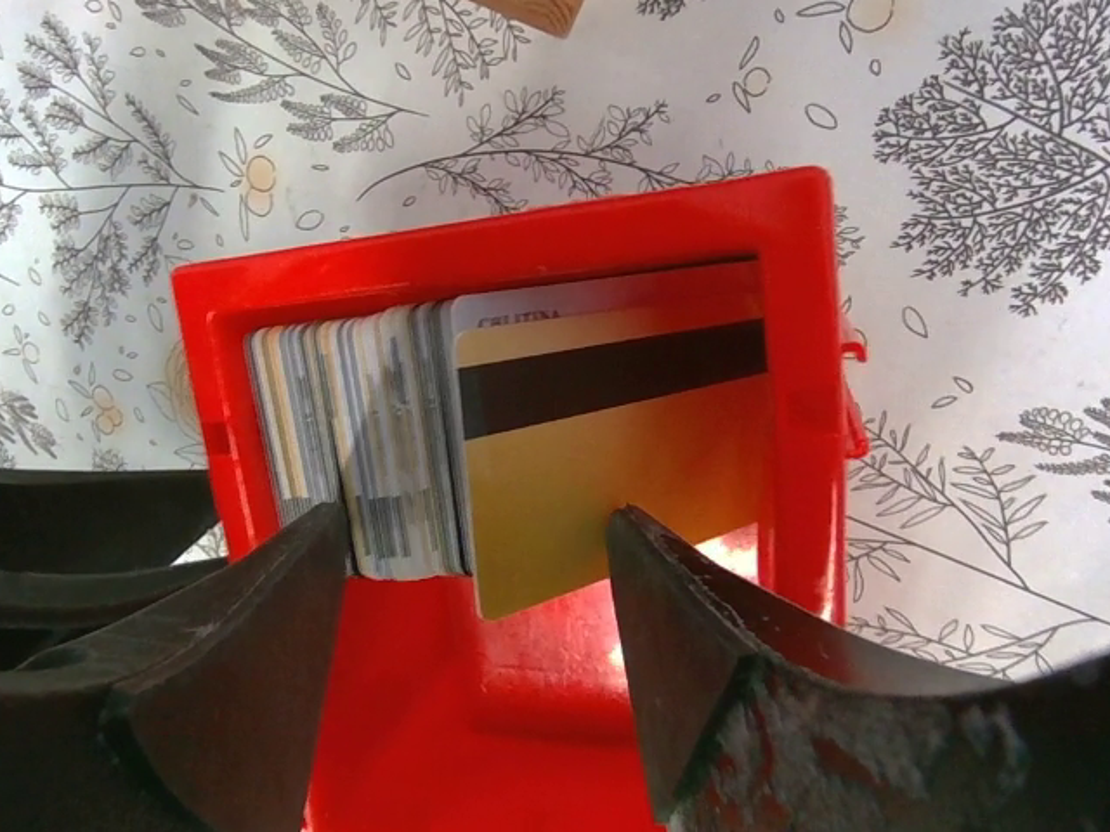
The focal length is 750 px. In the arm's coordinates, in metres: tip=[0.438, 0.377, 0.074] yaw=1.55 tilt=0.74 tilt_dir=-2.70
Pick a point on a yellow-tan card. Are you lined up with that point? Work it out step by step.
Yellow-tan card: at (613, 399)
Where the gripper would land if lowered straight down: (476, 516)
Offset right in the image ~ 0.024 m
Offset up in the image ~ 0.025 m
Image right, in the arm's axes = (cos(yaw), sin(yaw)) = (cos(1.55), sin(1.55)) = (0.021, 1.000)
Image up, in the arm's axes = (-sin(yaw), cos(yaw)) = (-1.000, 0.021)
Move = offset right * image right + offset up * image up = 0.024 * (0.021, 1.000) + 0.025 * (-1.000, 0.021) = (-0.024, 0.025) m
New position = tip + move = (0.438, 0.377) + (-0.024, 0.025) = (0.414, 0.402) m
Length of the move = sqrt((-0.024)**2 + 0.025**2) = 0.035 m
Lined up (within 0.02 m)? 0.035 >= 0.02, so no
